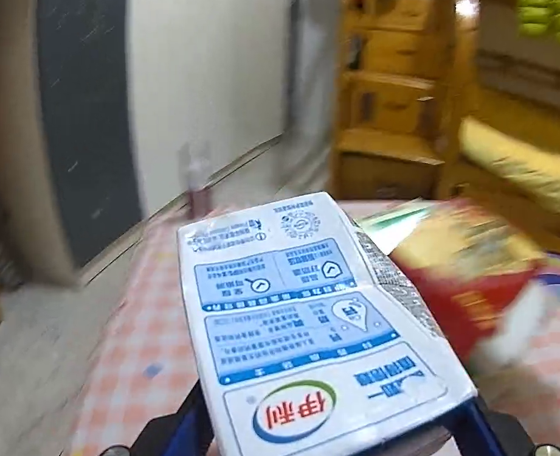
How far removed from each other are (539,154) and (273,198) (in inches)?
45.64

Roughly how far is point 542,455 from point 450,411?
25 mm

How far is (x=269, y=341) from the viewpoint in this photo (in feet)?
0.313

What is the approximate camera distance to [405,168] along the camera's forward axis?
1457 millimetres

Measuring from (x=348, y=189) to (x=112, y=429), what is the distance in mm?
1488

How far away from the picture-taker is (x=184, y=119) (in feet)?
4.968

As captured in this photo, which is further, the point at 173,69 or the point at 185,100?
the point at 185,100

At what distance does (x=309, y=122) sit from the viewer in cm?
285.7

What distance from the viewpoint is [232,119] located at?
6.305 feet

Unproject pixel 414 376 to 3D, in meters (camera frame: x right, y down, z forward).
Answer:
(0.032, 0.035, 0.080)

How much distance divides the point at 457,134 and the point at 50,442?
60.31 inches

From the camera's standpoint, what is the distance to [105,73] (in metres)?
1.024

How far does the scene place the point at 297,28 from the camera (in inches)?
97.19

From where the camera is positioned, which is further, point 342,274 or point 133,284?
point 133,284

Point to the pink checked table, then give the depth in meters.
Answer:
[139, 365], 0.254 meters

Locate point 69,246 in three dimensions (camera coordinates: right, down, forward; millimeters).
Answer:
(-646, 32, 1015)

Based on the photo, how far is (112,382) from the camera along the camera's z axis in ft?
0.783
